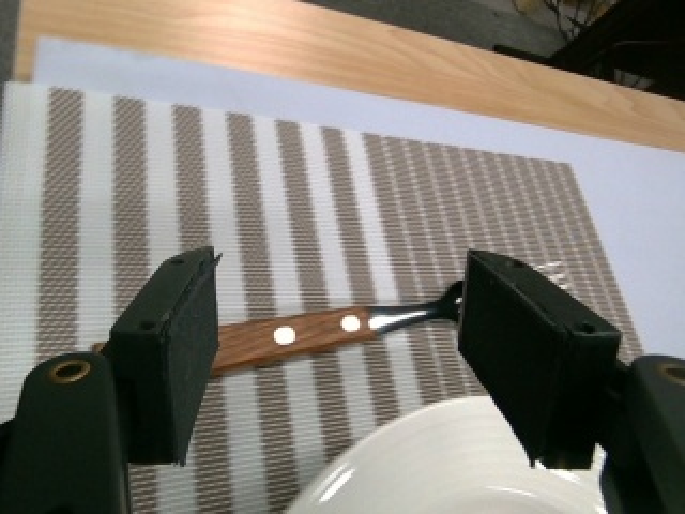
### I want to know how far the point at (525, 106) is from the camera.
0.344 meters

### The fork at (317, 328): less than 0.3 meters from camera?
Yes

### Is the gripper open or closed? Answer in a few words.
It is open.

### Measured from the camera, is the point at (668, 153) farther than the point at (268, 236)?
Yes

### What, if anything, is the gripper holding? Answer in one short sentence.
The gripper isn't holding anything.

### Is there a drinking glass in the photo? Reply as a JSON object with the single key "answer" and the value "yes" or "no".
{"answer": "no"}

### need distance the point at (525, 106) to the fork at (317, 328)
0.264 meters

